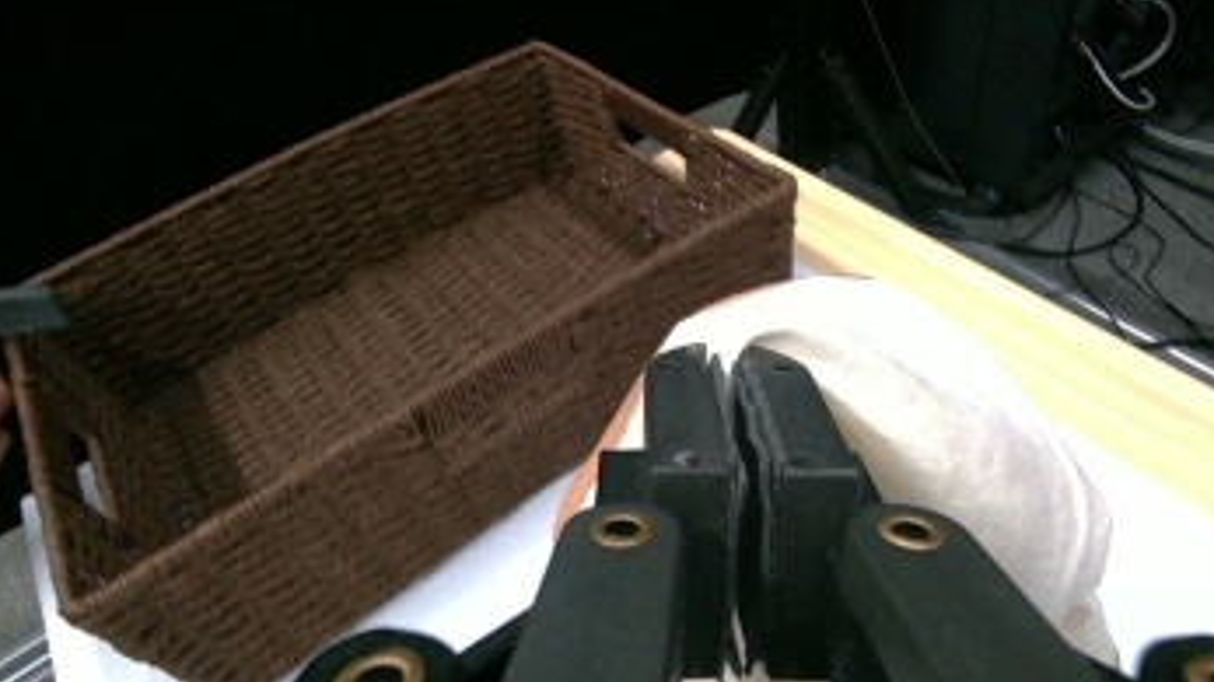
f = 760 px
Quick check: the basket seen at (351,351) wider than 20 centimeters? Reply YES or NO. YES
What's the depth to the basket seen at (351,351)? Close to 21.1 inches.
